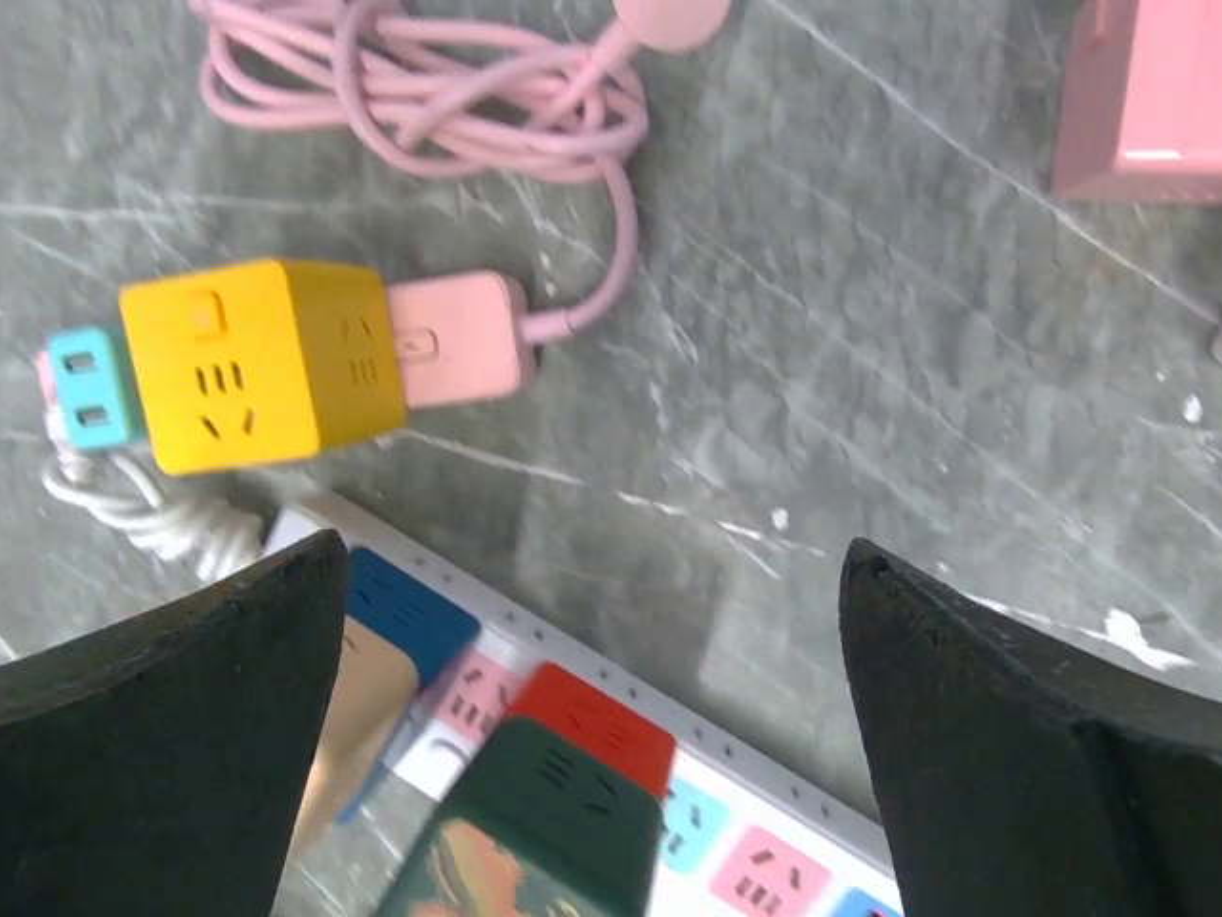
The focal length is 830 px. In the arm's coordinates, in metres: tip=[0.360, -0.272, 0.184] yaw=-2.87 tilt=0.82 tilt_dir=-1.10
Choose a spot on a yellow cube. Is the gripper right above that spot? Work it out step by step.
Yellow cube: pixel (260, 335)
Going straight down, the gripper lands at: (698, 471)
Gap right in the picture ≈ -0.120 m
Gap up in the picture ≈ 0.046 m
Picture right, in the arm's axes = (cos(yaw), sin(yaw)) = (cos(-2.87), sin(-2.87)) = (-0.963, -0.268)
Picture up, in the arm's axes = (-sin(yaw), cos(yaw)) = (0.268, -0.963)
Move = gap right × picture right + gap up × picture up = -0.120 × (-0.963, -0.268) + 0.046 × (0.268, -0.963) = (0.128, -0.012) m
Goal = tip + move = (0.360, -0.272) + (0.128, -0.012) = (0.488, -0.284) m
Distance to move = √(0.128² + (-0.012)²) = 0.129 m
Lined up (within 0.02 m)? 0.129 ≥ 0.02, so no
